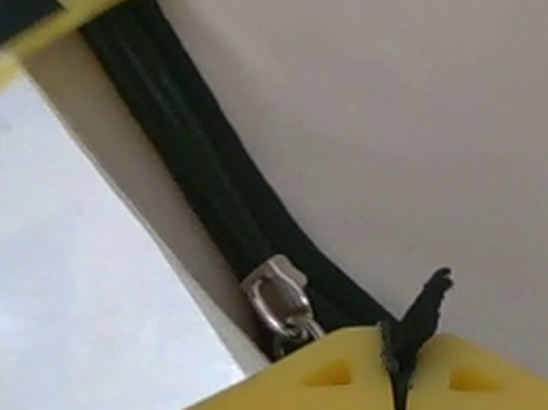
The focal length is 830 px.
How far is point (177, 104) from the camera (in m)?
0.169
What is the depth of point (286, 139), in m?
0.170
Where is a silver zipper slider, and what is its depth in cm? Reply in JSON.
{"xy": [280, 299], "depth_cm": 17.5}
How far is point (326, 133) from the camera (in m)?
0.167
